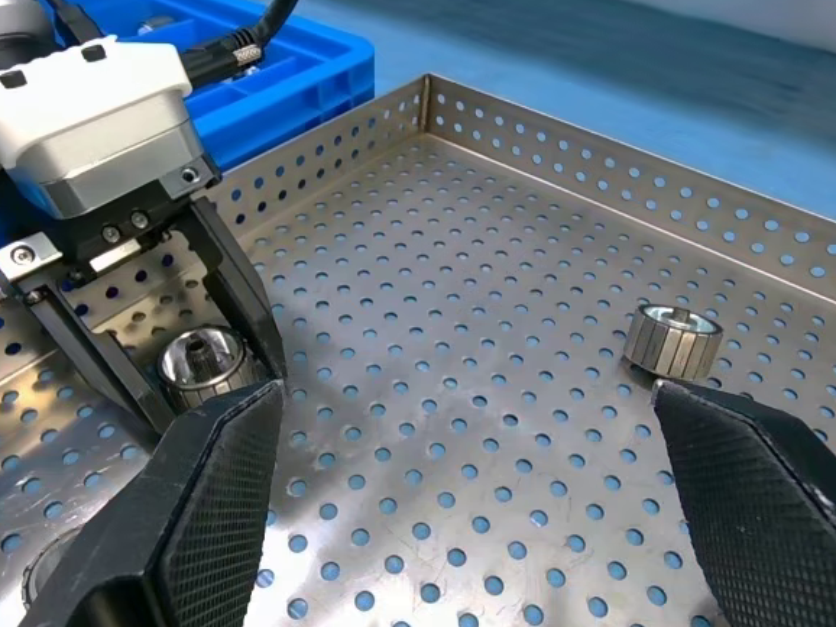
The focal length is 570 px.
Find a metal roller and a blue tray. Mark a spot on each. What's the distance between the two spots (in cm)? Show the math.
Metal roller: at (671, 341), depth ≈ 23.1 cm
Blue tray: at (314, 76), depth ≈ 31.3 cm
Gap across the image ≈ 21.5 cm
Depth gap = 31.3 - 23.1 = 8.2 cm
Distance = √(gap across the image² + depth gap²) = √(21.5² + 8.2²) = 23.0 cm
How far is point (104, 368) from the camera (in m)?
0.196
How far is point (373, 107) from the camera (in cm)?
34.0
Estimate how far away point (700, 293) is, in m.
0.283
